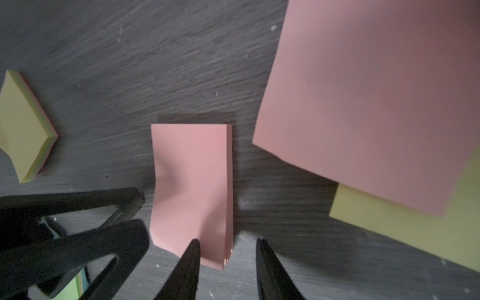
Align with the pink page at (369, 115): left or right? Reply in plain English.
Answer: To bring the tool in line with the pink page at (369, 115), nudge it right.
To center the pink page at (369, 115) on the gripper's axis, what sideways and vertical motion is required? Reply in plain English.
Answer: To line the gripper up with the pink page at (369, 115) in its own frame, it should move 5.6 cm to the right and 7.0 cm up.
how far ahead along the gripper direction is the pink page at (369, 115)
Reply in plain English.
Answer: The pink page at (369, 115) lies ahead of the gripper tips, along the gripper axis, by 0.6 cm.
